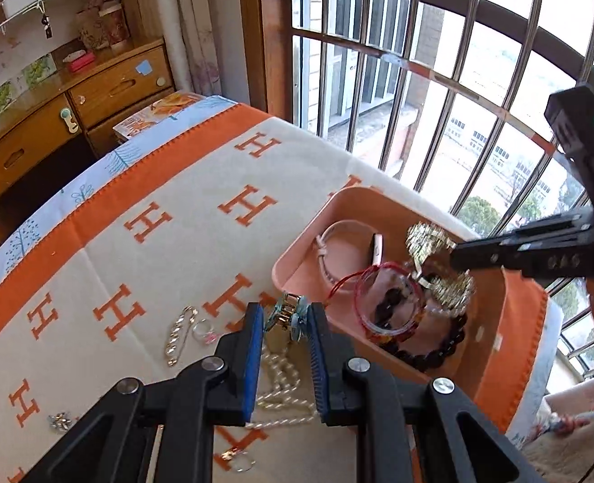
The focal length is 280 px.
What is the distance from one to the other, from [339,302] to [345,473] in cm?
14.4

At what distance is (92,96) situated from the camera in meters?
0.580

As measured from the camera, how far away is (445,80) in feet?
1.418

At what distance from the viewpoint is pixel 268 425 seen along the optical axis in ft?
0.567

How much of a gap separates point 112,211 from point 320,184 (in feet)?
0.839

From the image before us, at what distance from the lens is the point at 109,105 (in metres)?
0.643

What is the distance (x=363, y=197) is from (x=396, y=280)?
0.083 m

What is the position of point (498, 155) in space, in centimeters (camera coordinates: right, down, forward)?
(42.7, -18.0, 45.2)

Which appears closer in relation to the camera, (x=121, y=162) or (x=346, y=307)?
(x=346, y=307)

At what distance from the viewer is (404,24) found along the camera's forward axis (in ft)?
1.468

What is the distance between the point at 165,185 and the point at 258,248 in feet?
0.509

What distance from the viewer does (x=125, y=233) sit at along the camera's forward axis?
27.0 centimetres

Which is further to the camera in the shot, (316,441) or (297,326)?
(316,441)

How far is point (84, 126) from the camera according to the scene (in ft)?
2.023

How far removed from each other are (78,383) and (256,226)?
24.0 cm

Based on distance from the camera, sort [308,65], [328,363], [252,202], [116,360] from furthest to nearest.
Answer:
1. [308,65]
2. [252,202]
3. [116,360]
4. [328,363]

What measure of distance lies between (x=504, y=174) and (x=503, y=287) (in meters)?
0.435

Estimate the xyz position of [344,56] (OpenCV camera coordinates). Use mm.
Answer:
(228, -827, 1041)

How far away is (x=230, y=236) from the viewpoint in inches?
10.61

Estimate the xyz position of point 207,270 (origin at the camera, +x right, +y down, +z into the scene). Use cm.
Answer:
(-8.3, 2.7, 24.8)

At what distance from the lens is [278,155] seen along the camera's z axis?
34.3 cm

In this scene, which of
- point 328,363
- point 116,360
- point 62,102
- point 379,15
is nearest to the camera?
point 328,363
